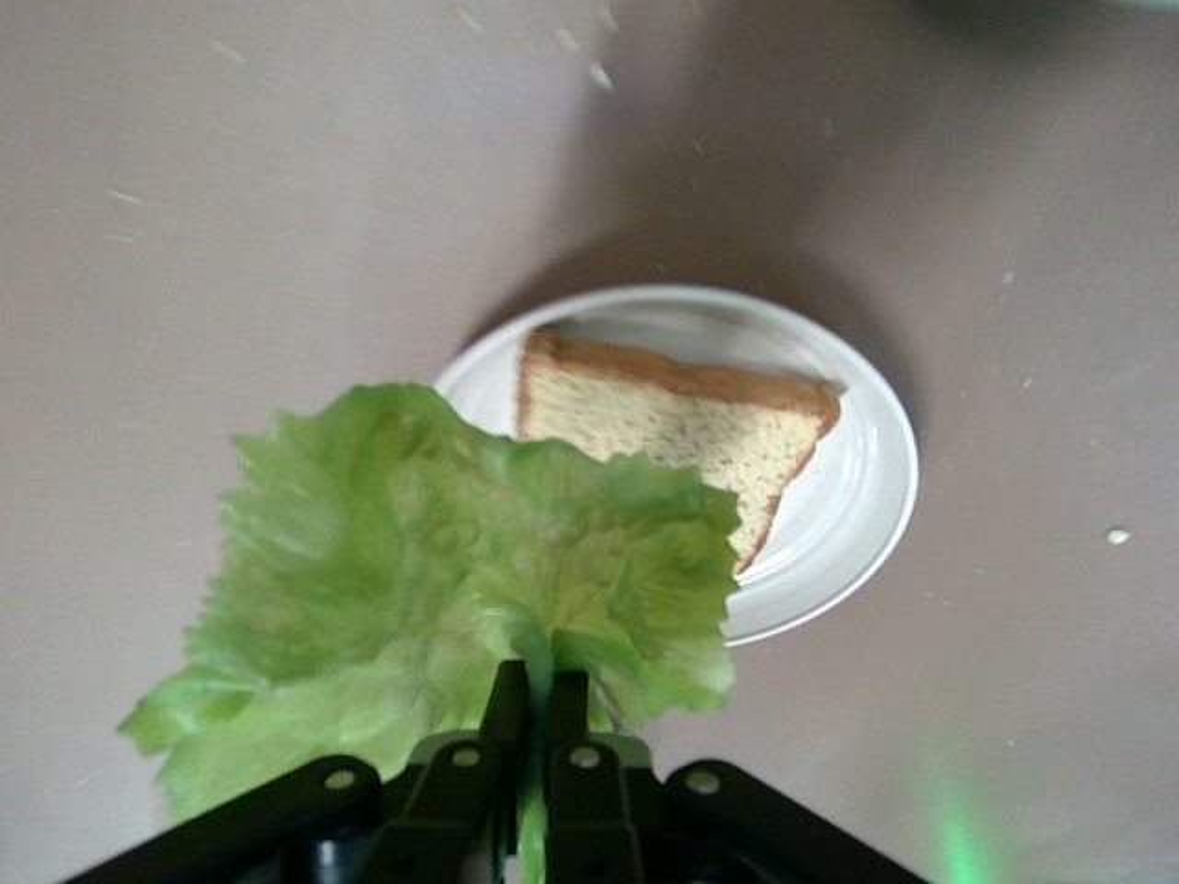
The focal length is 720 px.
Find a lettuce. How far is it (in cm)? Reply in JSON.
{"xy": [411, 551], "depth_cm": 15.3}
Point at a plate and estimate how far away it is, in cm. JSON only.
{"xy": [840, 520], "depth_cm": 29.4}
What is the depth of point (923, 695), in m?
0.407
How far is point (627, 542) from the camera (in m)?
0.155
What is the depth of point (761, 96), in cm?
20.5
